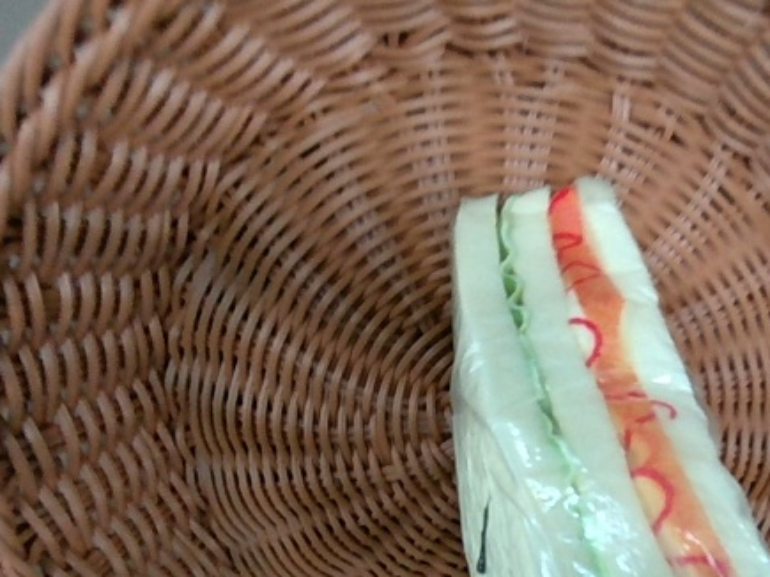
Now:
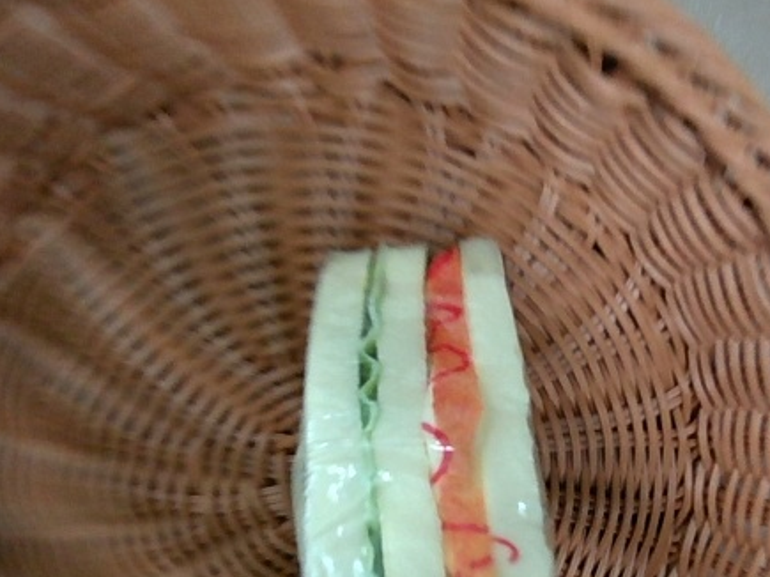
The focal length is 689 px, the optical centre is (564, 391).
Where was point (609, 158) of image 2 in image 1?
[670, 44]
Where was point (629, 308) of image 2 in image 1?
[720, 186]
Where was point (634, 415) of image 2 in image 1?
[750, 284]
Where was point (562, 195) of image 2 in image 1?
[631, 99]
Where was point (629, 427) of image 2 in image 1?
[749, 297]
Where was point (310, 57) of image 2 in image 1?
[378, 40]
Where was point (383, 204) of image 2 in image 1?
[478, 157]
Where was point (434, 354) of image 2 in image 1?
[567, 269]
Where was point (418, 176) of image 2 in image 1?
[500, 121]
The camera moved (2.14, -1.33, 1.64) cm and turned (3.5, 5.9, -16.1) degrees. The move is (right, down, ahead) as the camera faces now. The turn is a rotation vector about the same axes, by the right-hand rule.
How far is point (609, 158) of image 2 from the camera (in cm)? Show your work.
In image 1: (670, 44)
Lens distortion: small
Without the rotation = (670, 44) rotated by (-3.5, -5.9, 16.1) degrees = (679, 131)
Shift in x = 679 - 609 = 70 px
Pixels from centre = 679 - 564 = 115 px
Depth = (focal length · move right - pixels from centre · move ahead) / shift = (689 · 2.14 - 115 · 1.64) / 70 = (1474.46 - 188.6) / 70 = 1285.86 / 70 = 18.4 cm
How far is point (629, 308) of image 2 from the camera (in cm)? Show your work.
In image 1: (720, 186)
Lens distortion: small
Without the rotation = (720, 186) rotated by (-3.5, -5.9, 16.1) degrees = (689, 274)
Shift in x = 689 - 629 = 60 px
Pixels from centre = 689 - 564 = 125 px
Depth = (focal length · move right - pixels from centre · move ahead) / shift = (689 · 2.14 - 125 · 1.64) / 60 = (1474.46 - 205) / 60 = 1269.46 / 60 = 21.2 cm
